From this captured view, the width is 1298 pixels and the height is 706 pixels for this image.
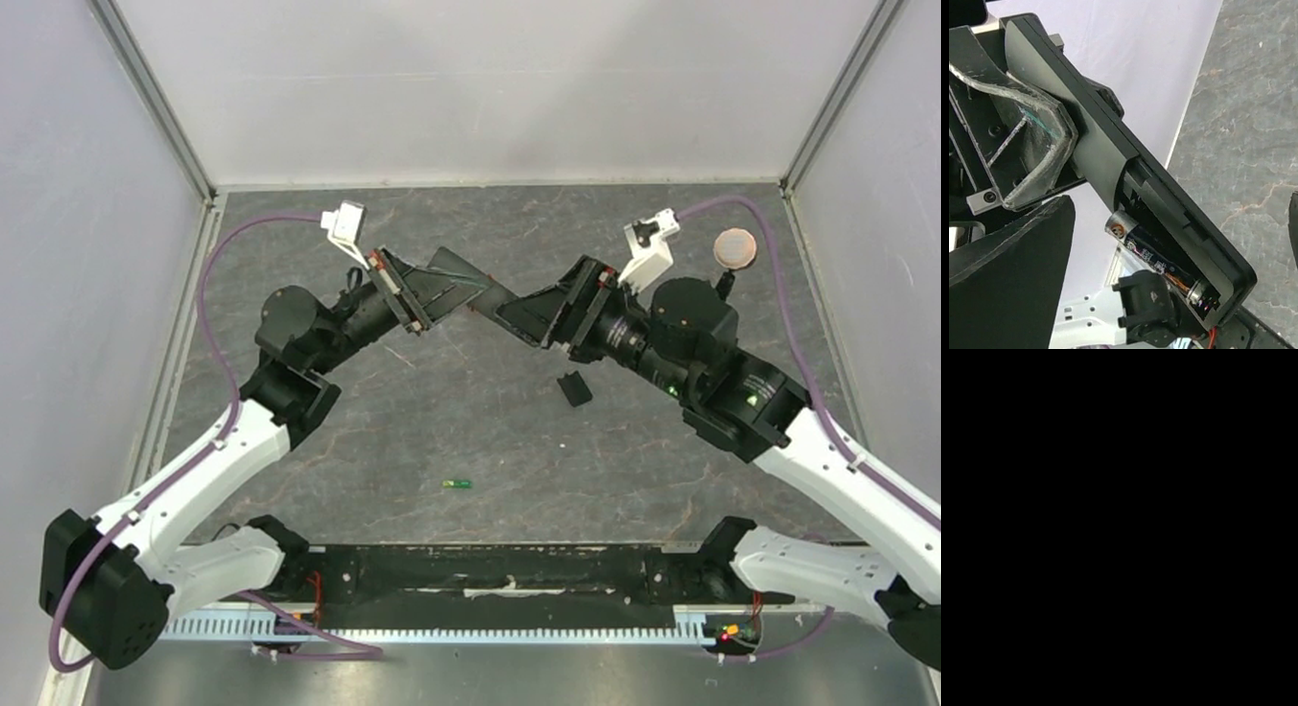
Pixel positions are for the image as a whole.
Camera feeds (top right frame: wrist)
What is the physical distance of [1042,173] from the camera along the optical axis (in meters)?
0.19

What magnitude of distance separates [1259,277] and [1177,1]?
55.5 centimetres

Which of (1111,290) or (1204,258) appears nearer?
(1204,258)

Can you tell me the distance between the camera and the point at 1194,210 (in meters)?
0.13

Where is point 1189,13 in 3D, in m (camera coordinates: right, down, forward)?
(0.134, -0.328, 0.820)

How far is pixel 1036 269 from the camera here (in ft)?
0.38

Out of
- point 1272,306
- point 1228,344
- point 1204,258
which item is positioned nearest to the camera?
point 1204,258

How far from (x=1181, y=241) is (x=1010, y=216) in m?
0.22

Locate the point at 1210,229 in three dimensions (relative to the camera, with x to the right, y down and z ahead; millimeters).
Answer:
(27, 17, 127)

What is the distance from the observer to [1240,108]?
0.65m

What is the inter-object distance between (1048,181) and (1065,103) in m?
0.05

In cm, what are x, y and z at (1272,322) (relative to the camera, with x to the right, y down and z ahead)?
(18.9, 18.8, 51.0)

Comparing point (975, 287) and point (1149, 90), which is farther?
point (1149, 90)

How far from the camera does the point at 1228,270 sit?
121mm

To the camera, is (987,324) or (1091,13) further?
(1091,13)

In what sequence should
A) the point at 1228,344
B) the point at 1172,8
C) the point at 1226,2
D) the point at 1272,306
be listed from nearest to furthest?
the point at 1272,306
the point at 1228,344
the point at 1226,2
the point at 1172,8

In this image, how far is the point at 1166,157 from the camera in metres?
0.84

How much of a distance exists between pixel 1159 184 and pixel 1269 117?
1.640 ft

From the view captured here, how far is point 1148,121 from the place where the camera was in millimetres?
849

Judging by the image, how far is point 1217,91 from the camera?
2.336ft

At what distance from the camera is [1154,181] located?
139mm

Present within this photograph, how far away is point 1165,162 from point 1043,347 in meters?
0.73

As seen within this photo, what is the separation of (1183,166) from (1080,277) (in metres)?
0.33
